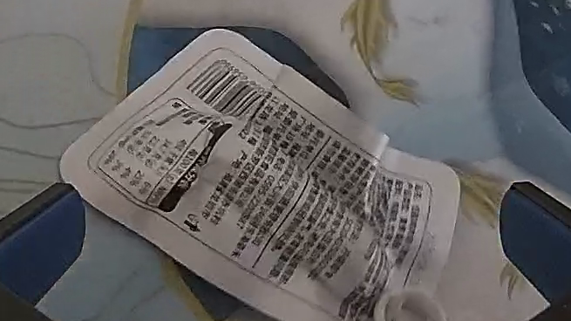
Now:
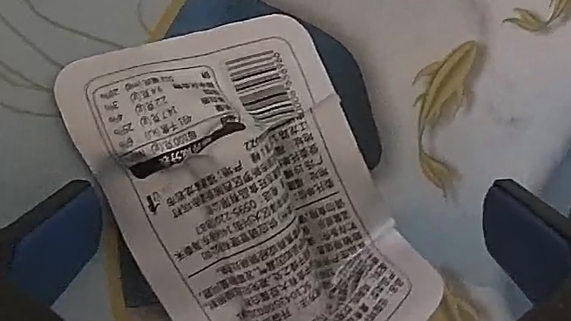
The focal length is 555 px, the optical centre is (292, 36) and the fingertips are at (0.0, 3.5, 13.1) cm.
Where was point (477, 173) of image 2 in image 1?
[428, 73]
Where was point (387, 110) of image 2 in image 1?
[332, 61]
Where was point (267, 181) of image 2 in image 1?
[272, 155]
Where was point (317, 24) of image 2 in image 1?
[241, 24]
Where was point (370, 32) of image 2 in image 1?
[285, 9]
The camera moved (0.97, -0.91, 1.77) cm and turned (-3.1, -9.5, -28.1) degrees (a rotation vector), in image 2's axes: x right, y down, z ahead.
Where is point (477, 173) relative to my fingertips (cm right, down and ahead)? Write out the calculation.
In image 1: (428, 73)
Lens distortion: too large to triangulate
Depth ≈ 14.2 cm
Right of the camera ≈ 5.0 cm
Down from the camera ≈ 3.7 cm
From the fingertips = (right, down, depth) − fingertips = (5.0, 3.7, 14.2) − (0.0, 3.5, 13.1) = (5.0, 0.2, 1.1) cm
Between the fingers? no
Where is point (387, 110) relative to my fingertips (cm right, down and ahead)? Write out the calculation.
In image 1: (332, 61)
Lens distortion: small
Corrected for the turn = (332, 61) rotated by (3.1, 9.5, 28.1) degrees = (413, 71)
Shift in y = 71 − 110 = -39 px
Pixels from centre = 71 − 36 = 35 px
Depth = (focal length × move down − pixels from centre × move ahead) / shift = (555 × (-0.91) − 35 × 1.77) / (-39) = (-505.05 − 61.95) / (-39) = -567 / (-39) = 14.5 cm
Right of the camera = (x − centre x) × depth / focal length = (387 − 292) × 14.5 / 555 = 2.5 cm
Down from the camera = (y − centre y) × depth / focal length = (110 − 36) × 14.5 / 555 = 1.9 cm
From the fingertips = (right, down, depth) − fingertips = (2.5, 1.9, 14.5) − (0.0, 3.5, 13.1) = (2.5, -1.6, 1.4) cm
Between the fingers? no
